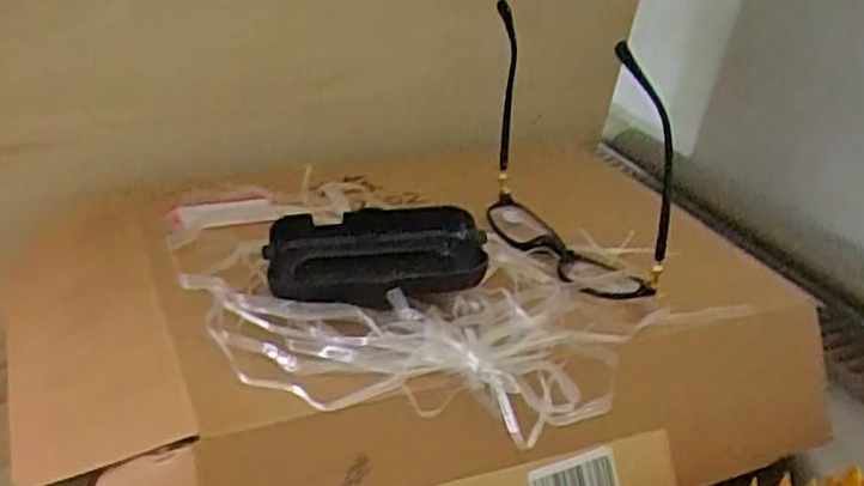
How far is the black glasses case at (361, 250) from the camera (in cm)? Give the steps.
Edges: (263, 257), (485, 250)
True span ≈ 12.0 cm
Span in the image = √((485 − 263)² + (257 − 250)²) = 222 px
Focal length ≈ 810 px
Depth = focal length × true span ÷ span in the image = 810 × 12.0 ÷ 222 = 43.8 cm
